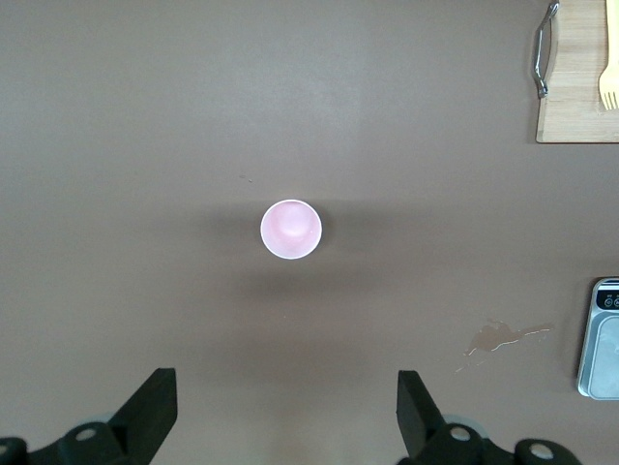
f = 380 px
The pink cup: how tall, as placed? about 41 millimetres
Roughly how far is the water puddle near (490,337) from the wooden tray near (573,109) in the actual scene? about 355 millimetres
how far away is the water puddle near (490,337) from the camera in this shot about 600 millimetres
